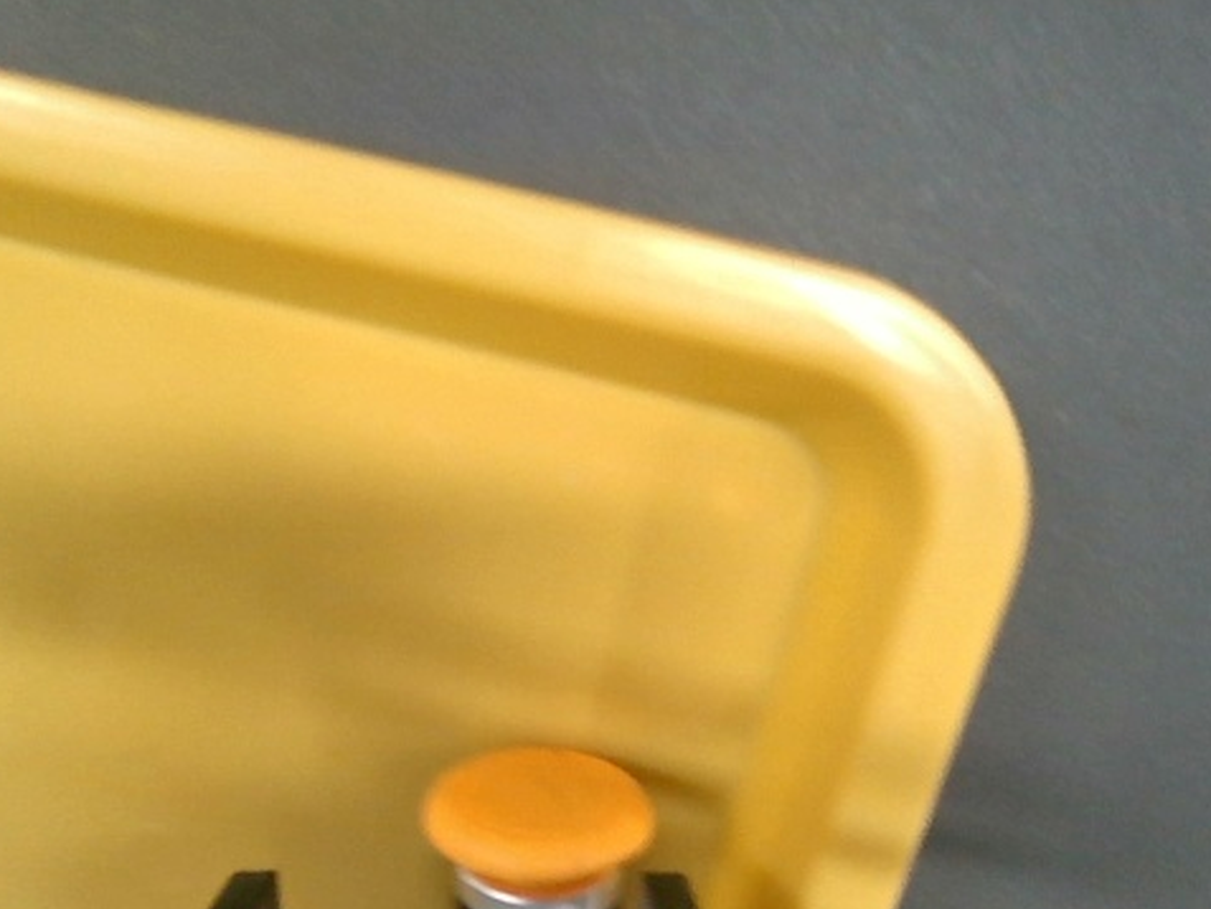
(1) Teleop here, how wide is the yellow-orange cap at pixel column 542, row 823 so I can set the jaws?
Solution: About 37 mm.
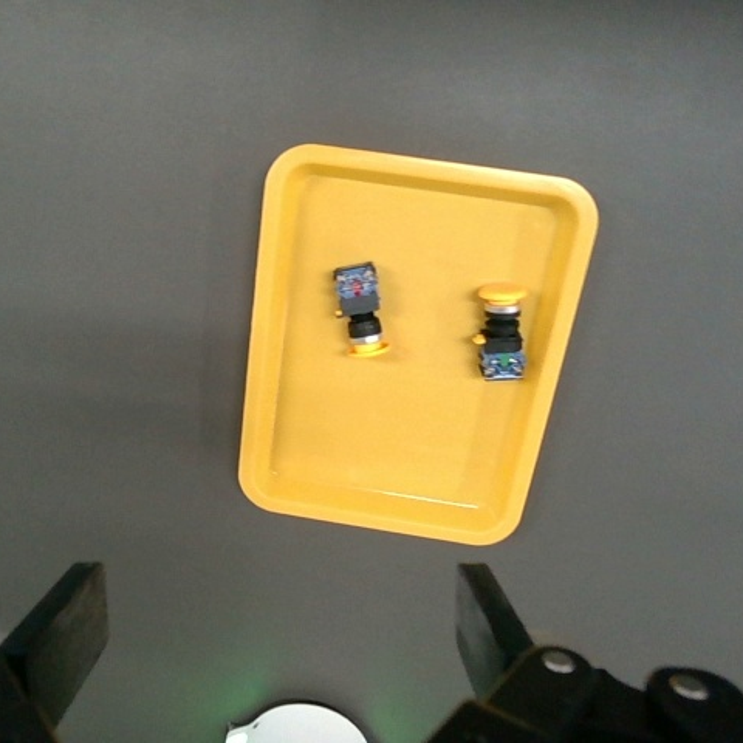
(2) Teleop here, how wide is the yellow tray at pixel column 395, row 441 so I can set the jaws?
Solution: About 264 mm.
